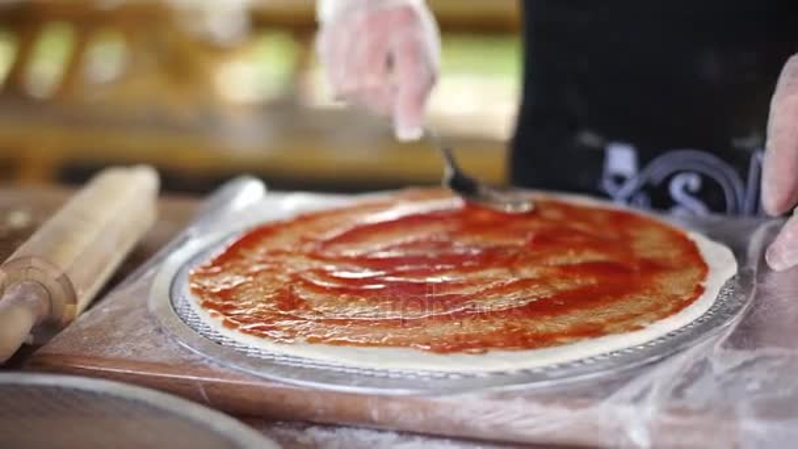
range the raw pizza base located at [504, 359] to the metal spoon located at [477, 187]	12 inches
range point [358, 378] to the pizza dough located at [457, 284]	5 inches
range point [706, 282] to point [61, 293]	15 inches
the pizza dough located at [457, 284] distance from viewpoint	39 inches
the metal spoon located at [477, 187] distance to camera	45 inches
